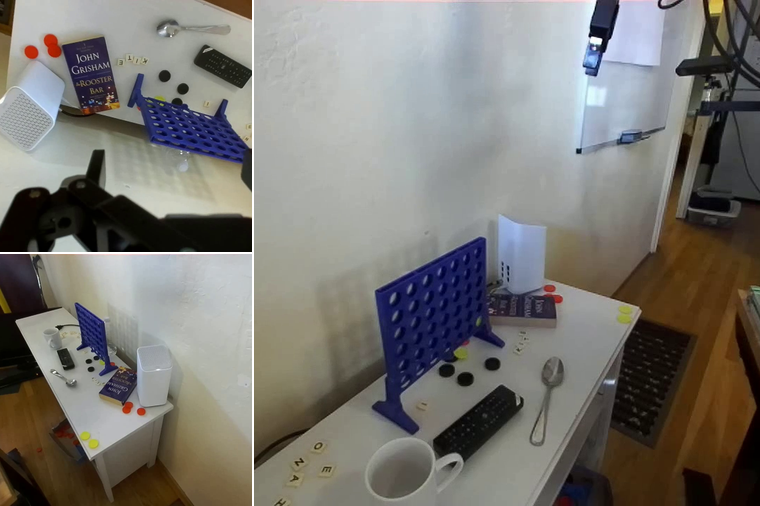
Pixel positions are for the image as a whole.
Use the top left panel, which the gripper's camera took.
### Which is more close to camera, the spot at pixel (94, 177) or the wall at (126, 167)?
the spot at pixel (94, 177)

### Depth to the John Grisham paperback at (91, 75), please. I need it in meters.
around 0.653 meters

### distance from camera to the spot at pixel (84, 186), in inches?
around 4.5 inches

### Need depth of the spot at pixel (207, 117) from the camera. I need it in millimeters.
around 704 millimeters

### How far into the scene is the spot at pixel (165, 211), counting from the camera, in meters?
around 0.576 meters

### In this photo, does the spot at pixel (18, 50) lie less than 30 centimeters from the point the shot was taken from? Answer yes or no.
no

